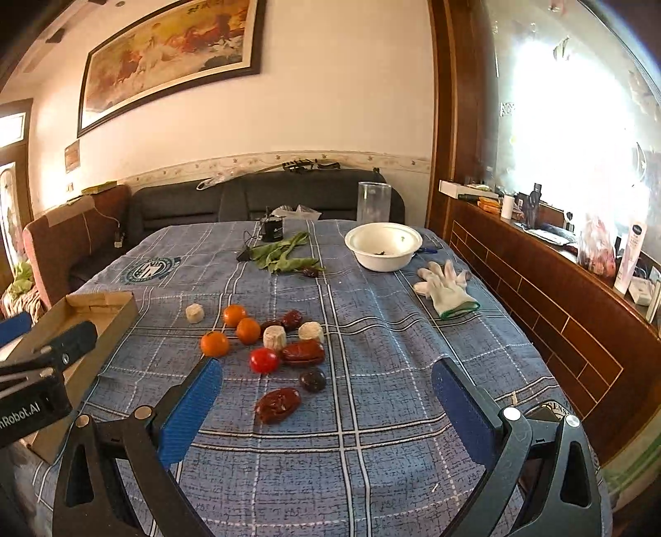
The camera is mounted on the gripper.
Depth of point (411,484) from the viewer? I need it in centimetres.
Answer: Roughly 14.7 cm.
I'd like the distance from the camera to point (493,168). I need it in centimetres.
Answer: Roughly 96.8 cm.
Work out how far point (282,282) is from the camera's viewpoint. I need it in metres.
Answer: Roughly 0.423 m.
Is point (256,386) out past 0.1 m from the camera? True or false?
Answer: True.
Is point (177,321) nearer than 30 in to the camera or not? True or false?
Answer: True.
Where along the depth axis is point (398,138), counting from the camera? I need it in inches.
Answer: Roughly 55.5 in.
